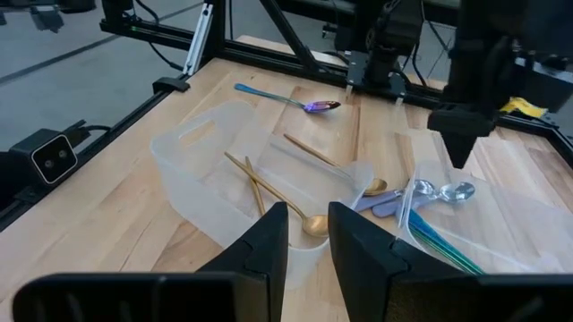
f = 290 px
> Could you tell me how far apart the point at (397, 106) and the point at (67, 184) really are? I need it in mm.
Roughly 593 millimetres.
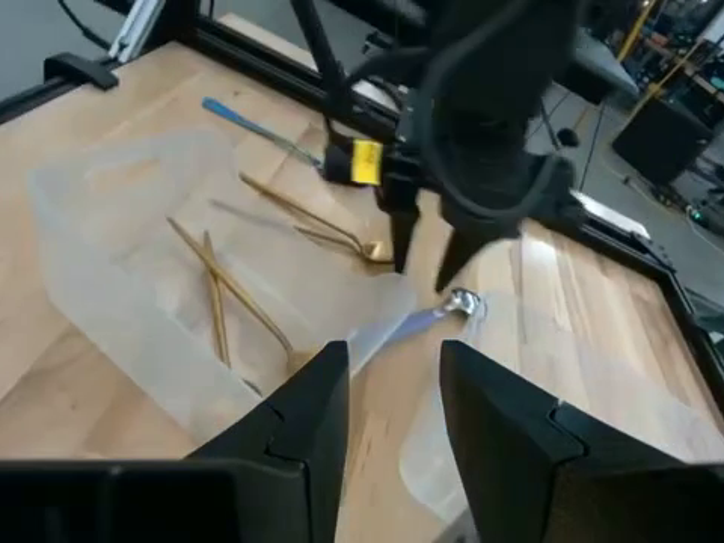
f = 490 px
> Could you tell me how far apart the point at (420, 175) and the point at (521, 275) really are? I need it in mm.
Roughly 294 millimetres.
